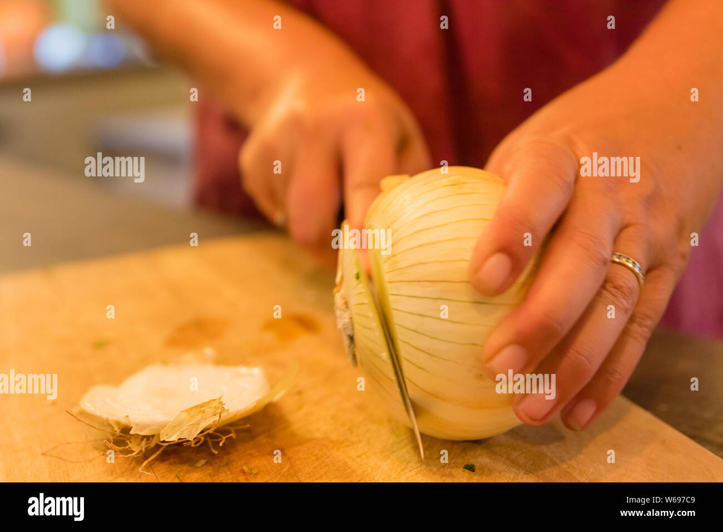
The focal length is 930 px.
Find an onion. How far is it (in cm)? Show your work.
Location: (421, 296)
Edges: (421, 173), (439, 436)
Span in the image = √((439 - 421)² + (436 - 173)²) = 264 px
Actual span ≈ 10.0 cm
Depth = focal length · actual span / span in the image = 930 · 10.0 / 264 = 35.2 cm
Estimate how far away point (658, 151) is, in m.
0.39
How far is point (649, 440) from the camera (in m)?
0.39
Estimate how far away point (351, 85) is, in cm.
48.7
